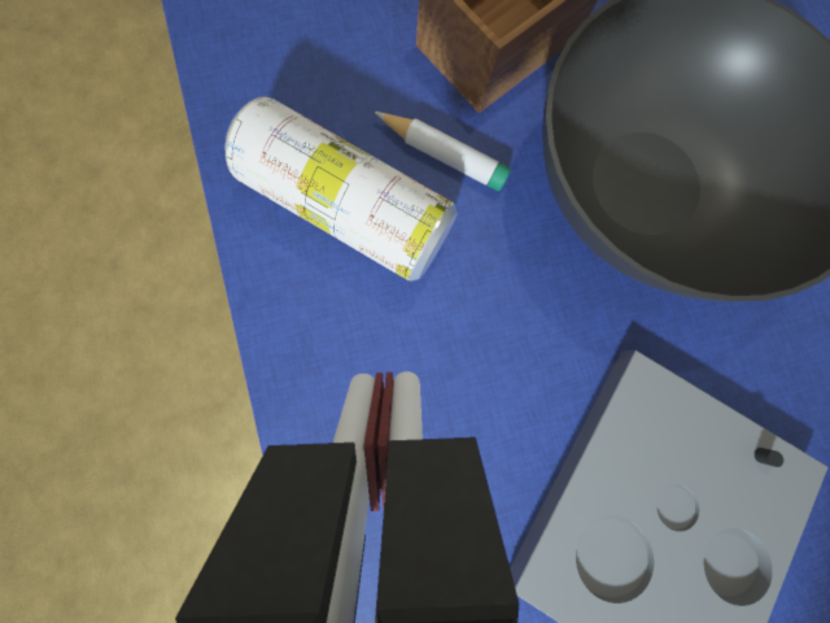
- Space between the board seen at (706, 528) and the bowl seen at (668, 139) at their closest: 41 mm
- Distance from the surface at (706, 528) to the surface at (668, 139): 259 mm
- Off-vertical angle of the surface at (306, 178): 62°
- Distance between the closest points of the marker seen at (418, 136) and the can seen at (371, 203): 36 mm
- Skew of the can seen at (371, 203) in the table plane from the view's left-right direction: 31°
